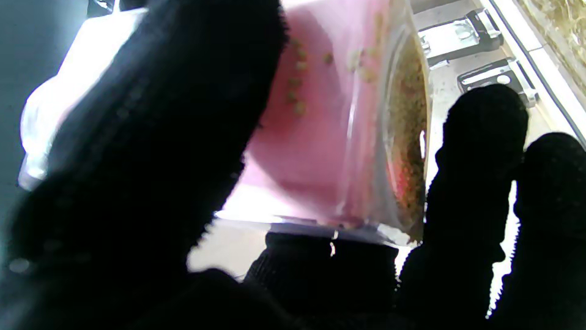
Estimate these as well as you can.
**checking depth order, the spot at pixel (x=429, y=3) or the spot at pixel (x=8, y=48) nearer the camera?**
The spot at pixel (x=429, y=3).

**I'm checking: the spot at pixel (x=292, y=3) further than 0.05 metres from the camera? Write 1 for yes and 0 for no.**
1

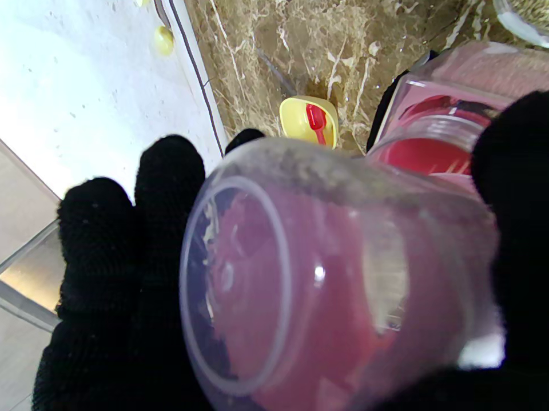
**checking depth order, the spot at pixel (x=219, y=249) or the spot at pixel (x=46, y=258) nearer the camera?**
The spot at pixel (x=219, y=249).

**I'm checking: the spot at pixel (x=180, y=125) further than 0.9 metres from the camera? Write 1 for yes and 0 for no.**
0

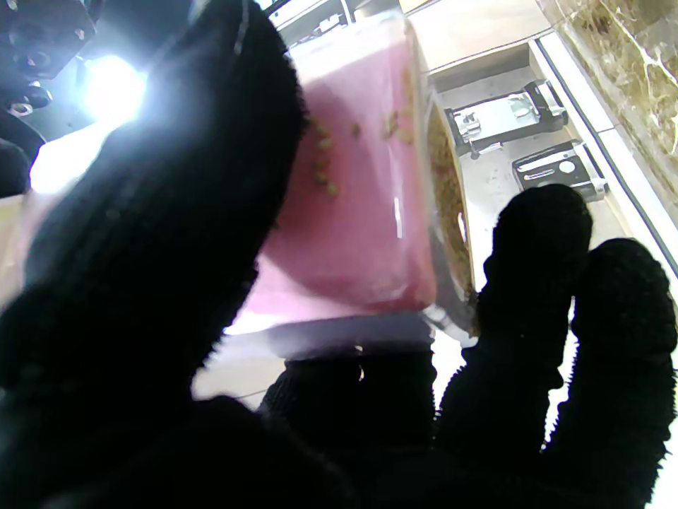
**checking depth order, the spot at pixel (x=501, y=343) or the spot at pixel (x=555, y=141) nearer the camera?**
The spot at pixel (x=501, y=343).

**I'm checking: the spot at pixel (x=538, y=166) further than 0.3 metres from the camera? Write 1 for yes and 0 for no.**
1

